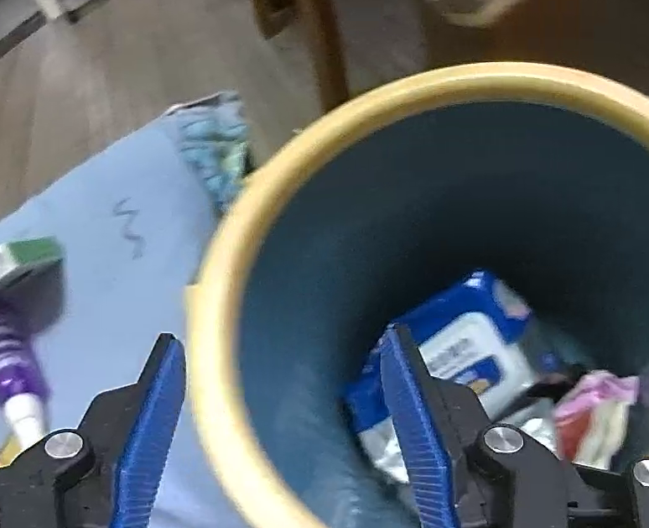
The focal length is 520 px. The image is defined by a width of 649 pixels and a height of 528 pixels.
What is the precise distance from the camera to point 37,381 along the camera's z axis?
0.891 feet

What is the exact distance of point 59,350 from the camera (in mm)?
290

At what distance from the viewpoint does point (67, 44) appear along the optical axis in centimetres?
121.5

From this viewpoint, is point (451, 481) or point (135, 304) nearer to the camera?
point (451, 481)

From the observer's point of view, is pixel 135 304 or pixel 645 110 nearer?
pixel 645 110

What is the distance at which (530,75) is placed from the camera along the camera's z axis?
0.811 feet

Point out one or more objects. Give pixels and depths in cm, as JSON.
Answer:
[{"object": "blue-white wipes pack", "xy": [470, 334], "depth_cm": 33.4}, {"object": "pink wrapper", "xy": [596, 401], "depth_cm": 31.3}]

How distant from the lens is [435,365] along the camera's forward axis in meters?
0.346

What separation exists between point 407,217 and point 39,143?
3.030 ft

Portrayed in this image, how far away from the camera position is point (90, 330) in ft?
0.951

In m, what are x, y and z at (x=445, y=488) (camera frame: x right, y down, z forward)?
(0.020, 0.036, 0.076)

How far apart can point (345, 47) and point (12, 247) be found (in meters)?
0.640

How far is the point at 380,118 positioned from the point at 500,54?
0.092 metres

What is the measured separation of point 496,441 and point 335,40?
1.878 feet

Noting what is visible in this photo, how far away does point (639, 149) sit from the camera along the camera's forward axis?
8.72 inches

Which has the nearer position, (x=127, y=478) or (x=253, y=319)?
(x=127, y=478)

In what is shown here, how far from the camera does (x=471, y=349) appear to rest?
1.091 ft

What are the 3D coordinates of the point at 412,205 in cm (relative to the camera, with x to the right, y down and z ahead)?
(5.5, -3.6, 31.7)
